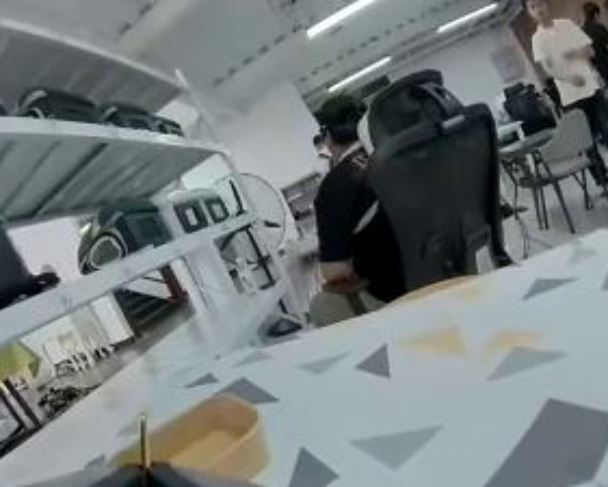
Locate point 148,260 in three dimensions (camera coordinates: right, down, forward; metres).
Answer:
(-0.397, 0.037, 0.784)

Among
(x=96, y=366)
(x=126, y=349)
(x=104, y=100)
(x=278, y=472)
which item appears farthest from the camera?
(x=126, y=349)

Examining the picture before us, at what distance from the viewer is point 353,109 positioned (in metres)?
1.278

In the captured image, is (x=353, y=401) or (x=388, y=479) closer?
(x=388, y=479)

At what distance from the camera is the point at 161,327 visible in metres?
4.121

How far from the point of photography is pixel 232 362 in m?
0.539

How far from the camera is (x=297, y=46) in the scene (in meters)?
4.303

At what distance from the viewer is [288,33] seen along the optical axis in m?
4.077

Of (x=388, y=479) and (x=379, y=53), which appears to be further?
(x=379, y=53)

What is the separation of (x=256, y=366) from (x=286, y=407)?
0.477ft

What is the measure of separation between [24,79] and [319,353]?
1.323 meters

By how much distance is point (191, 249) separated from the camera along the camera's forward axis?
1040 millimetres

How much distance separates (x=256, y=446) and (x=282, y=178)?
5.253m

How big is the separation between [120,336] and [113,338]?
0.092m

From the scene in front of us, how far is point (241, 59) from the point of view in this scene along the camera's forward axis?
13.287ft

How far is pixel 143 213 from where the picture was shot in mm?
1096

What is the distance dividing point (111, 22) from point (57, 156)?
6.897 ft

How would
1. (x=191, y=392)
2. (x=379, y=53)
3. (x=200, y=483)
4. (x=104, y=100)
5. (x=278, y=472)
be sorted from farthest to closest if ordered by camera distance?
1. (x=379, y=53)
2. (x=104, y=100)
3. (x=191, y=392)
4. (x=278, y=472)
5. (x=200, y=483)

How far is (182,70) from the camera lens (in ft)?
11.469

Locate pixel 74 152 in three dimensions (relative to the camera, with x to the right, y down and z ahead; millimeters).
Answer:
(-685, -323, 851)

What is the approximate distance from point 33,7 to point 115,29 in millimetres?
796

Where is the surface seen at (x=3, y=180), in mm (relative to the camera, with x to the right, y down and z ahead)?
(-842, -233, 684)

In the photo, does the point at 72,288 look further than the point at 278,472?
Yes
